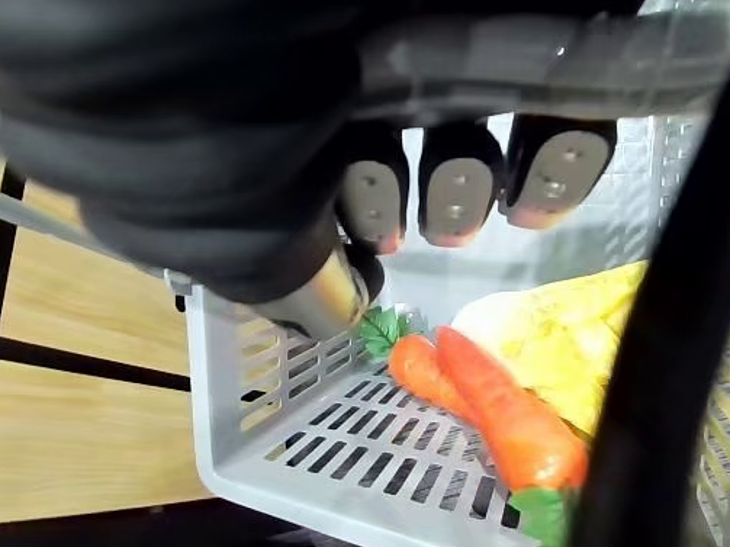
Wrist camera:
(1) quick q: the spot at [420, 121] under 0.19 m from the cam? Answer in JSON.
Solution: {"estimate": true}
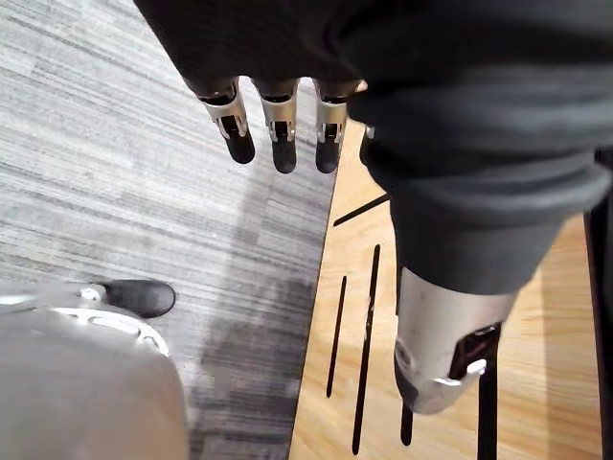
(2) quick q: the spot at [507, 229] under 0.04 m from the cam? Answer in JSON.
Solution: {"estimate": false}
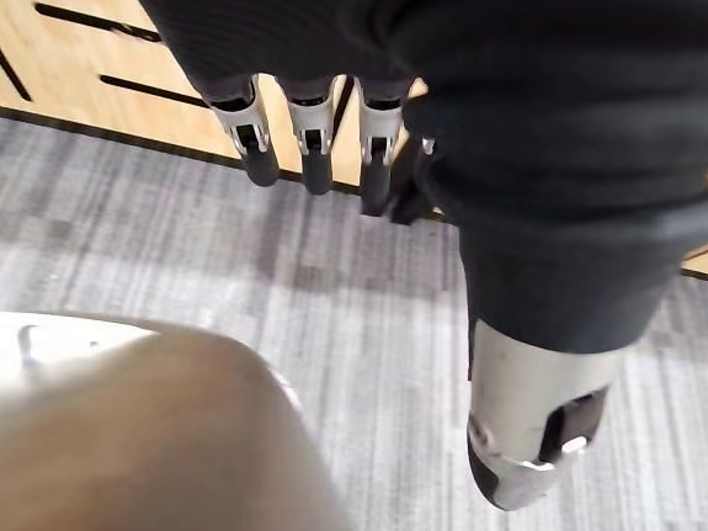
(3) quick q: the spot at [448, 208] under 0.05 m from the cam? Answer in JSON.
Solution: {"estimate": false}
